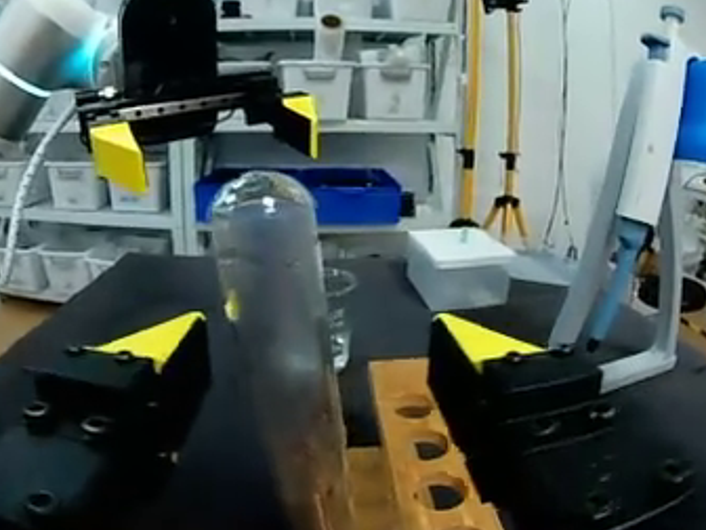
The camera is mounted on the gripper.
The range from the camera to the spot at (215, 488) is 25 centimeters.
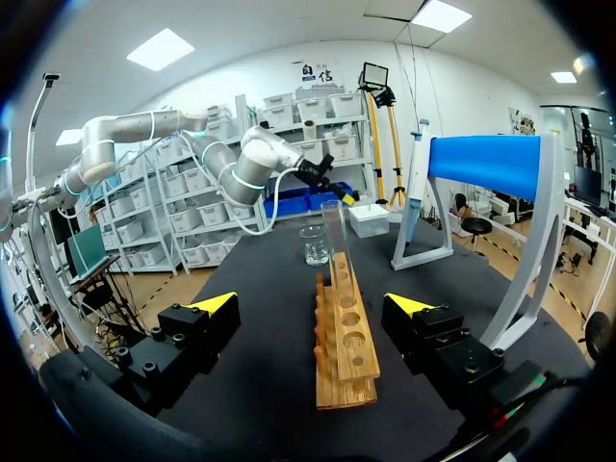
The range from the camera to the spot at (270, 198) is 215 centimeters.
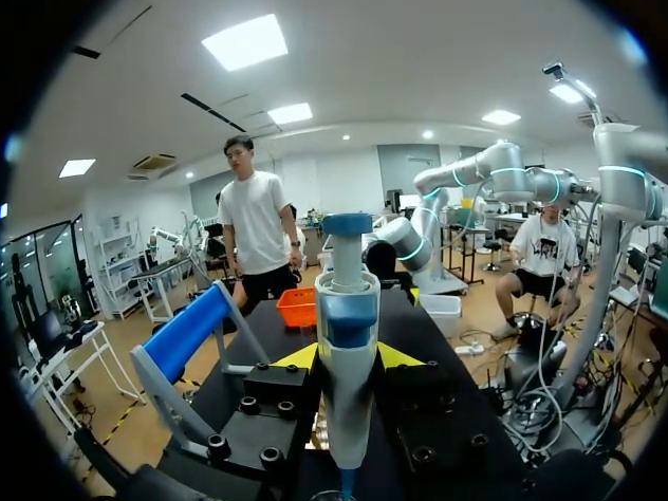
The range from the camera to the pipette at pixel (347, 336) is 8 centimeters.
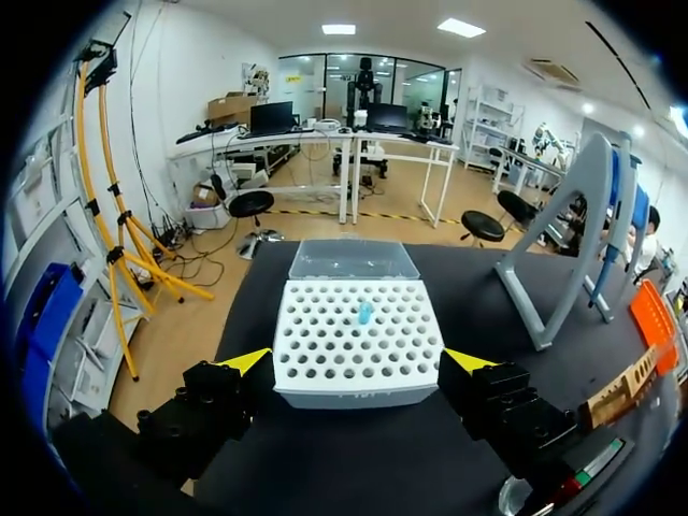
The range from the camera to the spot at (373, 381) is 14 centimeters.
